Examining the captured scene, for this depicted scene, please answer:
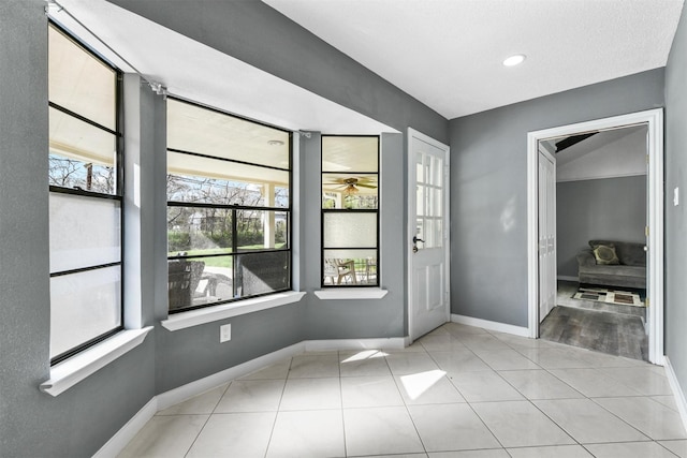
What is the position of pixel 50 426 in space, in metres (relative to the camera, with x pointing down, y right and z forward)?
(0.81, -1.20, 1.26)

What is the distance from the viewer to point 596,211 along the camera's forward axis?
625cm

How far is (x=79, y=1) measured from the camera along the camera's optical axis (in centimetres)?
125

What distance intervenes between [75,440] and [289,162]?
228cm

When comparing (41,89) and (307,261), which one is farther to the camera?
(307,261)

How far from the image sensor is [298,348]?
2.87 meters

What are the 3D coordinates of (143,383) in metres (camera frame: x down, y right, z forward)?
(0.93, -1.21, 1.86)

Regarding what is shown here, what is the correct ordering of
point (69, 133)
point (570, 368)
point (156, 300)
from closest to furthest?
1. point (69, 133)
2. point (156, 300)
3. point (570, 368)

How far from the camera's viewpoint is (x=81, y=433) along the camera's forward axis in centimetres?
141

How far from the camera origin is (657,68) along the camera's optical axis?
258 centimetres

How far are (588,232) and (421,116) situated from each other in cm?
532

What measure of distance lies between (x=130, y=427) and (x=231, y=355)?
0.73m

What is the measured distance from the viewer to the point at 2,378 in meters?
1.08

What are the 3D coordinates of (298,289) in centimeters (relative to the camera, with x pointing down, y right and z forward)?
(56, -41, 287)

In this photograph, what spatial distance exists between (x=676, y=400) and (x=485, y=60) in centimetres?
272

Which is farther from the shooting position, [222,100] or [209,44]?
[222,100]

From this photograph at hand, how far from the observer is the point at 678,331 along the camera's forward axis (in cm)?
204

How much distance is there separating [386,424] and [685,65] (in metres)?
2.78

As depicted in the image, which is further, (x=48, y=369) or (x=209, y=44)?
(x=209, y=44)

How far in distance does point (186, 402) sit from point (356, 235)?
6.20ft

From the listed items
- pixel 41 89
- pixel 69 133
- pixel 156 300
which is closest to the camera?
pixel 41 89

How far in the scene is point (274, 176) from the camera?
9.05 feet

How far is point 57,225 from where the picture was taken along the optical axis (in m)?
1.42
